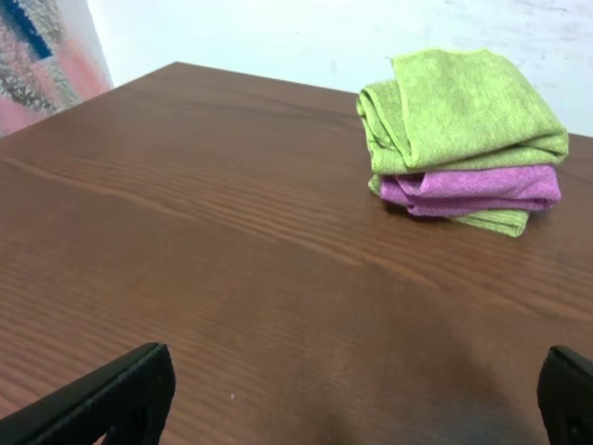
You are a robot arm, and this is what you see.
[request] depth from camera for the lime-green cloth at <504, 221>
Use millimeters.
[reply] 361 mm
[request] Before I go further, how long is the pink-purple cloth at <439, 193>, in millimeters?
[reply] 146 mm
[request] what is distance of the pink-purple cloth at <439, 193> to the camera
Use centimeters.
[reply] 32.3 cm
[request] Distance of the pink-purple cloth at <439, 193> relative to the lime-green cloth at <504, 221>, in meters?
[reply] 0.080 m
